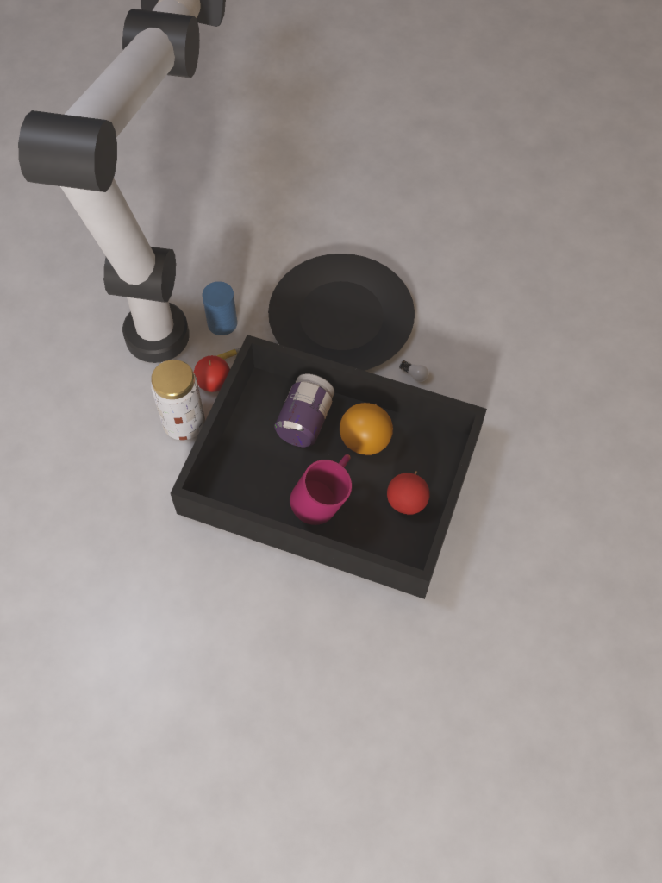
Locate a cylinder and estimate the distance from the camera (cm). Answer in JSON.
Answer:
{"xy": [220, 308], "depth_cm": 160.4}

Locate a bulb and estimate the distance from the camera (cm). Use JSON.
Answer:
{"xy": [415, 371], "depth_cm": 161.3}

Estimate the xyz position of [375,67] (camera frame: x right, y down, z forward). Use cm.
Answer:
(8.9, -75.2, 198.1)

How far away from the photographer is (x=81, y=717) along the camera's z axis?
53.95 inches

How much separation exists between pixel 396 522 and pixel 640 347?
0.534 metres

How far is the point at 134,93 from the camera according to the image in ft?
4.098

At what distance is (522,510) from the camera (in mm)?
1523

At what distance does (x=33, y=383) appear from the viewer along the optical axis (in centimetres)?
162.6

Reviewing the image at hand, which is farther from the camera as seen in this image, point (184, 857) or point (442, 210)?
point (442, 210)

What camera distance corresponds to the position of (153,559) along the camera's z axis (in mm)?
1481

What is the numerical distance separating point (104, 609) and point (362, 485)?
0.430m

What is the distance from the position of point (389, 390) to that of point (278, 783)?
608 millimetres

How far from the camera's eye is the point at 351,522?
1508 mm

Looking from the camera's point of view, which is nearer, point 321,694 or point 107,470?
point 321,694

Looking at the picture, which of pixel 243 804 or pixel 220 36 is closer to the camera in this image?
pixel 243 804

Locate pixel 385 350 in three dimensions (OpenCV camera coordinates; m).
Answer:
(0.091, -0.152, 1.646)

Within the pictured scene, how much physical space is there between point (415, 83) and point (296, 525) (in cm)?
98.2

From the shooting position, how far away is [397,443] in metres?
1.574

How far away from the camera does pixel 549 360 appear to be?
1654 mm
